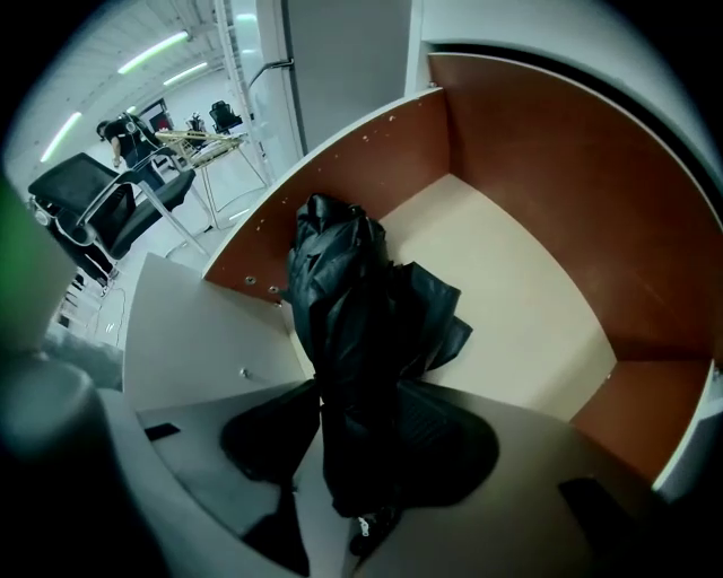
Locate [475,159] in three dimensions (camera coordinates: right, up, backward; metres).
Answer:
(0.107, 0.125, -0.117)

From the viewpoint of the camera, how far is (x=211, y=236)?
88.2cm

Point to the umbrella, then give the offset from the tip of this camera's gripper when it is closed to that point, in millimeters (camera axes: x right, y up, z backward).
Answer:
(345, 295), offset (-1, 52, 20)

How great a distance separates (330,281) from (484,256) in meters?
0.132

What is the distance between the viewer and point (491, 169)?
110mm

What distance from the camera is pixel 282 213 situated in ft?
0.392

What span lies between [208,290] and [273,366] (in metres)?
0.093

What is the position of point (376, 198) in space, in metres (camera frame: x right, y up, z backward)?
(0.015, 0.089, -0.146)

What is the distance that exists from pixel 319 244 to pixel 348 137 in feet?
0.270

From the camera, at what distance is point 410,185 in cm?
15.0

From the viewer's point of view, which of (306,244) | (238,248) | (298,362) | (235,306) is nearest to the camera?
(306,244)

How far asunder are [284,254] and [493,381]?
0.675 ft

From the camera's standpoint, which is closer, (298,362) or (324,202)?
(324,202)

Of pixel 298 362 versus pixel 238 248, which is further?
pixel 298 362

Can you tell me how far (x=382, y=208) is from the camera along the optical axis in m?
0.159

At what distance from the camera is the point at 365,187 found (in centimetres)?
13.3

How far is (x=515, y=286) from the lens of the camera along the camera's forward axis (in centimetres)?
11.2

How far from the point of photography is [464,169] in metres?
0.135
